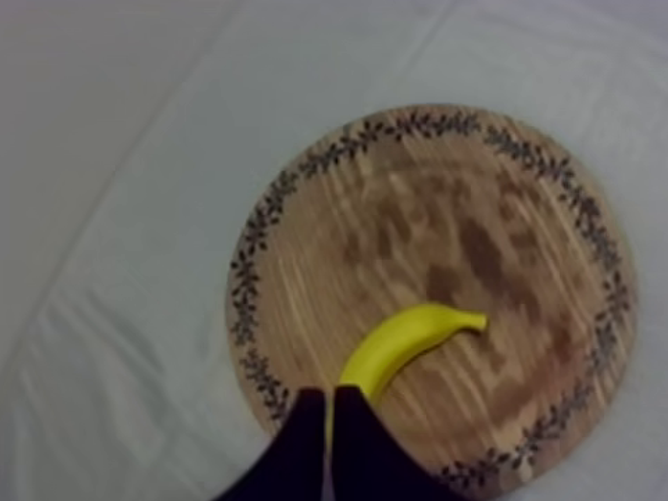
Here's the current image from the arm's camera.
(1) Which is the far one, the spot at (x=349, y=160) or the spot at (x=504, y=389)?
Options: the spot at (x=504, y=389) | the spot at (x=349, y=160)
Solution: the spot at (x=349, y=160)
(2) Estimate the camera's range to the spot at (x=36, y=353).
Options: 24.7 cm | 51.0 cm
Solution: 51.0 cm
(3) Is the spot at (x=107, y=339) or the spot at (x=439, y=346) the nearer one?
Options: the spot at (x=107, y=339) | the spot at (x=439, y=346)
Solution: the spot at (x=439, y=346)
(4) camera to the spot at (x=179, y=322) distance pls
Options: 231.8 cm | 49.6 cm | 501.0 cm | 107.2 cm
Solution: 49.6 cm
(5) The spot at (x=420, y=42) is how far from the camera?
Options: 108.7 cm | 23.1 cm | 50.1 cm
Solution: 50.1 cm
